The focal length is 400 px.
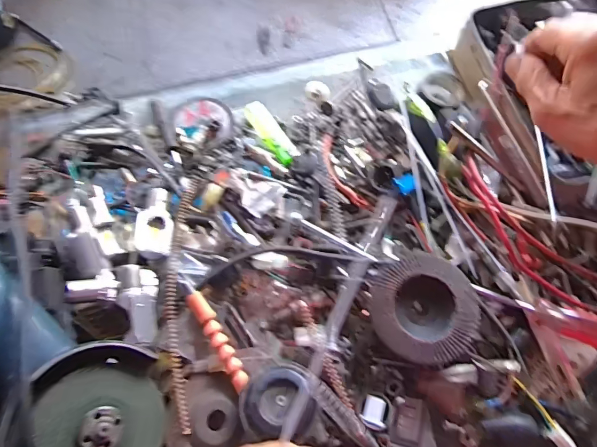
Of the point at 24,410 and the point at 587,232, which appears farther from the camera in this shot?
the point at 587,232

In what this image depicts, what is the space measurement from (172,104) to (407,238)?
313 millimetres

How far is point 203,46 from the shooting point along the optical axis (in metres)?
1.757

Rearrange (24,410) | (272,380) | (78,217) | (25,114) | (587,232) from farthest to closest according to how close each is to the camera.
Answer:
(25,114) > (587,232) > (78,217) > (272,380) > (24,410)

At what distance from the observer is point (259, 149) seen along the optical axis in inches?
17.63

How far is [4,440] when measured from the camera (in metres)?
0.251

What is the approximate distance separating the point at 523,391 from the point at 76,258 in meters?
0.427

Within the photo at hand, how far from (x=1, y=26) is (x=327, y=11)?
142.6 cm

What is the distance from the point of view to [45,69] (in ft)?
5.445

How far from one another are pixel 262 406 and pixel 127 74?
1.667 meters

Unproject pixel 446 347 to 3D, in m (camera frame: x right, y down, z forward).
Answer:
(0.131, 0.111, 0.357)

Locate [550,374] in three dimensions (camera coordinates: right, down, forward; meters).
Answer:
(0.236, 0.142, 0.376)

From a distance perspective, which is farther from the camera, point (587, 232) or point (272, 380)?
point (587, 232)

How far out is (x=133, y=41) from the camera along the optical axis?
1.609 meters

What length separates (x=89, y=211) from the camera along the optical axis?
0.400m

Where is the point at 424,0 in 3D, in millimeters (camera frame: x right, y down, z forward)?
(600, -1063, 1913)

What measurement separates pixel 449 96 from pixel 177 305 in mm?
385

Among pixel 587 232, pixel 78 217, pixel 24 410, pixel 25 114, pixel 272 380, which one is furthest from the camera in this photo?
pixel 25 114

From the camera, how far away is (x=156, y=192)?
0.412m

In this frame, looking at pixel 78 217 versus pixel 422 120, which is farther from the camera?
pixel 422 120

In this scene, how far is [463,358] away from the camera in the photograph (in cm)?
36.4

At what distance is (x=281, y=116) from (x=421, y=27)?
65.73 inches

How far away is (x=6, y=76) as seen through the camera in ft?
5.679
